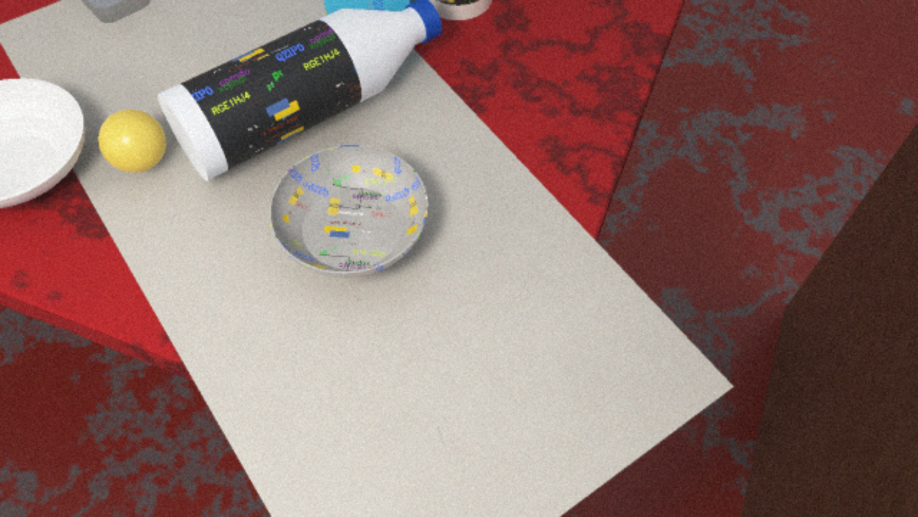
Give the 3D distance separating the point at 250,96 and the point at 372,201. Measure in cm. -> 10.4
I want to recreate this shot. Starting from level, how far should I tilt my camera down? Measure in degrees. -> 57
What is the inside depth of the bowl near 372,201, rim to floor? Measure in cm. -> 2.4
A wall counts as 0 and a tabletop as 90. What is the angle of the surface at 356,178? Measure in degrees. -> 49
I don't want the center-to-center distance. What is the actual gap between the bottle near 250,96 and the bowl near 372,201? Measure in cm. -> 3.0
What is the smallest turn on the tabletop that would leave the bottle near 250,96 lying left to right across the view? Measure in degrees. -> 36
